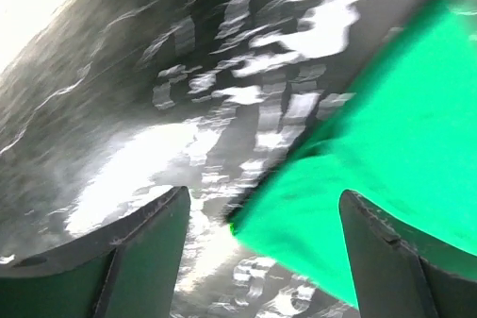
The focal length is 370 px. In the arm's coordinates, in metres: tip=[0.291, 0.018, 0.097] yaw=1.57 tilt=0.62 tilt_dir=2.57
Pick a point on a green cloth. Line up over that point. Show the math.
Green cloth: pixel (425, 142)
Going straight down, the gripper lands at: (214, 134)
Error right in the image ~ 0.165 m
Error up in the image ~ -0.023 m
Image right, in the arm's axes = (cos(yaw), sin(yaw)) = (cos(1.57), sin(1.57)) = (0.001, 1.000)
Image up, in the arm's axes = (-sin(yaw), cos(yaw)) = (-1.000, 0.001)
Move = error right * image right + error up * image up = 0.165 * (0.001, 1.000) + (-0.023) * (-1.000, 0.001) = (0.023, 0.165) m
Target = tip + move = (0.291, 0.018) + (0.023, 0.165) = (0.314, 0.183) m
Length of the move = sqrt(0.023**2 + 0.165**2) = 0.167 m
Already lined up (within 0.02 m)? 0.167 >= 0.02, so no
